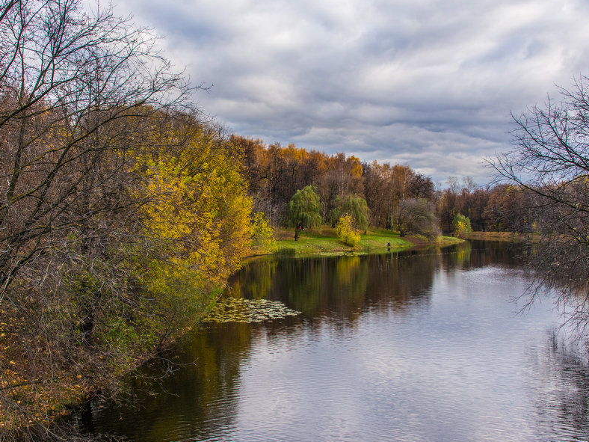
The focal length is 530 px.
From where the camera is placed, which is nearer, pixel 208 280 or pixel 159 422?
pixel 159 422

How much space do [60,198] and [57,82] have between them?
2219mm

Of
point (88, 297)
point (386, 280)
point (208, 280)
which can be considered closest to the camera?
point (88, 297)

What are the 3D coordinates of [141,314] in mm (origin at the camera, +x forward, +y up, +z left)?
(14348, -2552, 4188)

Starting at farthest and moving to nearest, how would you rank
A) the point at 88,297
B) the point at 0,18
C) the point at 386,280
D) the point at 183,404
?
the point at 386,280, the point at 183,404, the point at 88,297, the point at 0,18

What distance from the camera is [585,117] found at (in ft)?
38.4

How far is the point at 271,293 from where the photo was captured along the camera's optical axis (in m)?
34.0

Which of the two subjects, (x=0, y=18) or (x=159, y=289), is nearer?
(x=0, y=18)

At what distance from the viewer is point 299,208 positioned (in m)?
66.9

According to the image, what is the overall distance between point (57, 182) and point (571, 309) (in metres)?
25.4

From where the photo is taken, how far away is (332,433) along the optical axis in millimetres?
13306

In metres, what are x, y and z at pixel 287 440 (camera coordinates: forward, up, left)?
(12.91, -5.27, 0.19)

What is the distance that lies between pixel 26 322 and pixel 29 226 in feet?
5.79

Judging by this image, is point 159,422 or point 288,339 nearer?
point 159,422

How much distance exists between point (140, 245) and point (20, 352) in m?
5.76

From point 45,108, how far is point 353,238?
198 ft

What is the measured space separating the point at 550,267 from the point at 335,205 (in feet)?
202

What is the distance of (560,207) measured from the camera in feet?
40.8

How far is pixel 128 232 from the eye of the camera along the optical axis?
10871 mm

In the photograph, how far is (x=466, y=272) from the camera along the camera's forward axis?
45.5 meters

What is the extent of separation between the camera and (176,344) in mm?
20565

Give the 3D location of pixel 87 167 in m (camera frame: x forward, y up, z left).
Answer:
(10.56, 1.09, 4.21)

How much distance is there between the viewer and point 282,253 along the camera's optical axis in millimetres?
60830
